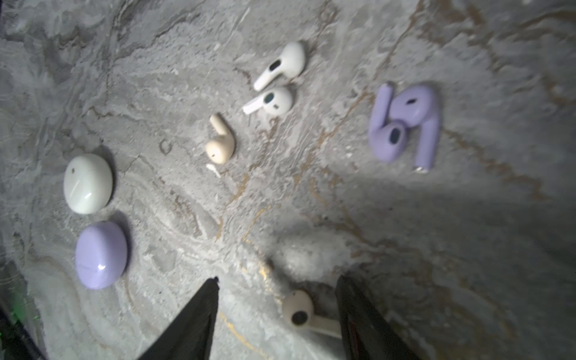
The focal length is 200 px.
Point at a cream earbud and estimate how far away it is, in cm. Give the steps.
Location: (298, 315)
Edges: (285, 297), (326, 334)
Apparent size = √((326 - 285)² + (334 - 297)²) = 55 px
Real size ≈ 2.6 cm
Distance from the camera = focal length × real size / apparent size = 200 × 2.6 / 55 = 9.5 cm
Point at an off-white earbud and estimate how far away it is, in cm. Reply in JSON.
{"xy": [289, 64], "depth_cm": 10.1}
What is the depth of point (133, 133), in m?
0.172
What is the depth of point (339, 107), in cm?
10.2
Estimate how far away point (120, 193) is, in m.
0.176
